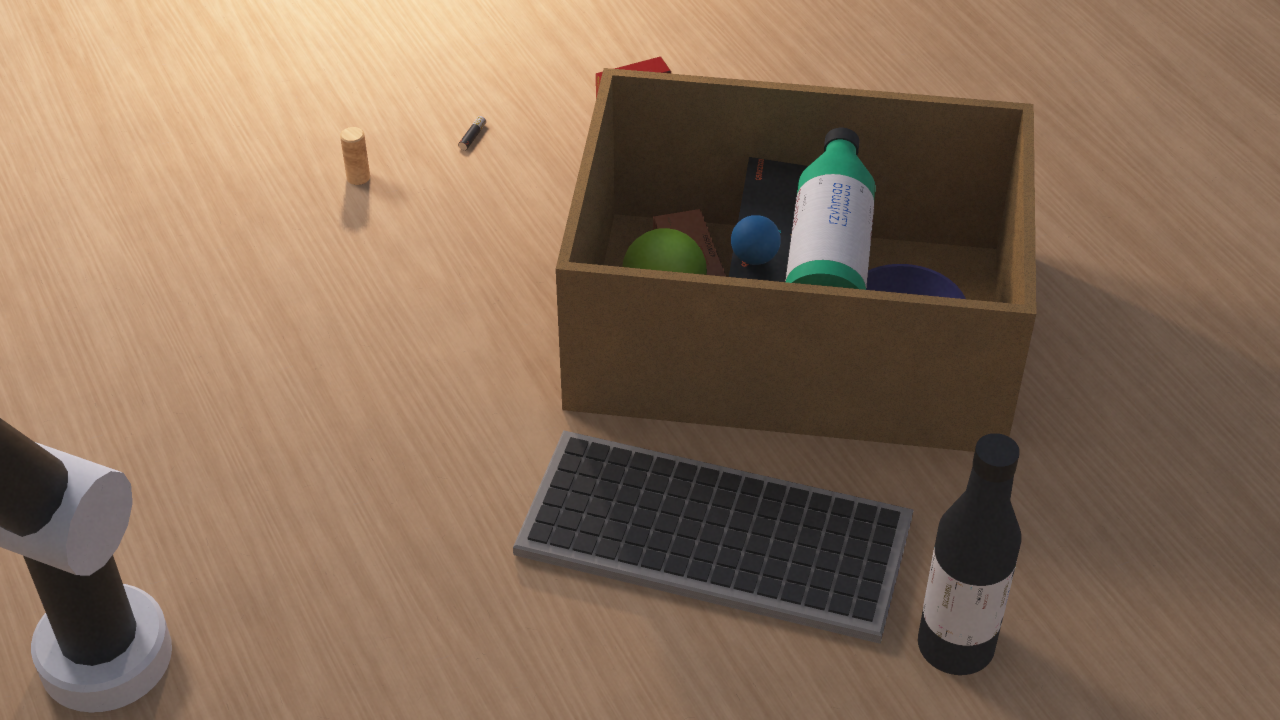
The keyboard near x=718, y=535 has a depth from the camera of 150 cm.
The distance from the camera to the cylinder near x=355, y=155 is 178 cm.
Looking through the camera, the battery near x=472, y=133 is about 185 cm away.
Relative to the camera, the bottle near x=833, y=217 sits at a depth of 152 cm.
